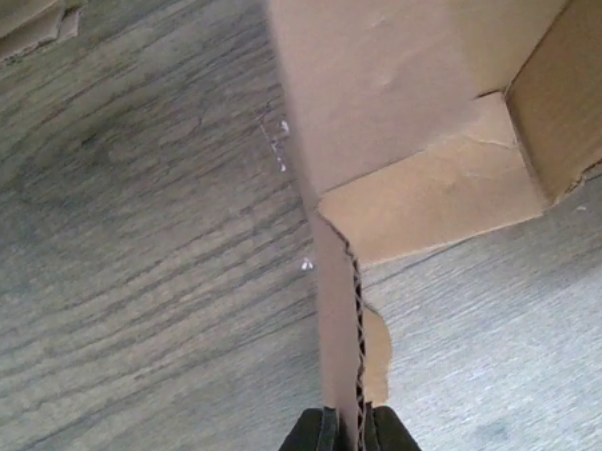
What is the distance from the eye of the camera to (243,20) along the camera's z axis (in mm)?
251

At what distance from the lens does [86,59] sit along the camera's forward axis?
0.842 feet

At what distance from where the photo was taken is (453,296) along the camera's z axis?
244 mm

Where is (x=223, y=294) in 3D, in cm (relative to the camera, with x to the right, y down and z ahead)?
(-3.6, 3.3, 25.1)

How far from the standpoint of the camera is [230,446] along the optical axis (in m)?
0.251

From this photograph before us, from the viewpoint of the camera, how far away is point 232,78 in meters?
0.252

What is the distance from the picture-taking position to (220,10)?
0.827ft

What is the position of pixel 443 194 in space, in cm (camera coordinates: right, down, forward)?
(6.6, -1.4, 23.7)

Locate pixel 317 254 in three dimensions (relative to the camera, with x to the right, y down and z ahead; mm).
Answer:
(8, 14, 248)

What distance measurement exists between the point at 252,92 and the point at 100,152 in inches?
3.04

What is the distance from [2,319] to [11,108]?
100 millimetres

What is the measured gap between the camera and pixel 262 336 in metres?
0.250

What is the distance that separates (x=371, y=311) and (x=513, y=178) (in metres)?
0.091

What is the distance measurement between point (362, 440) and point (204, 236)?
187 millimetres

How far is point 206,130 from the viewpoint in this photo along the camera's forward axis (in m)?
0.252

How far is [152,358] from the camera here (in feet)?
0.832

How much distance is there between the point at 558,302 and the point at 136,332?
203mm

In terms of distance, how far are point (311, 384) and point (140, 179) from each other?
0.415 feet
